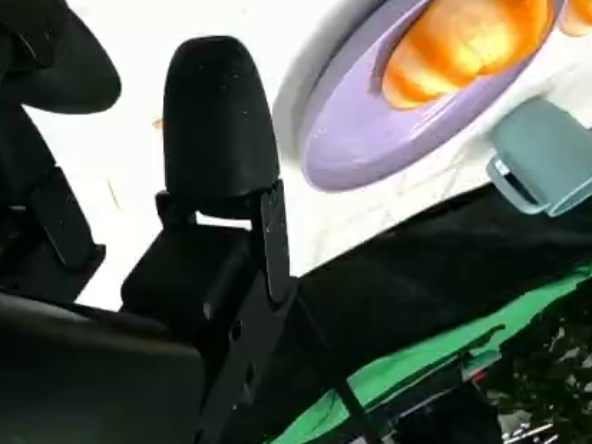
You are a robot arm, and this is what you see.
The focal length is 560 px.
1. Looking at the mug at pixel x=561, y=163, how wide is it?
0.111 meters wide.
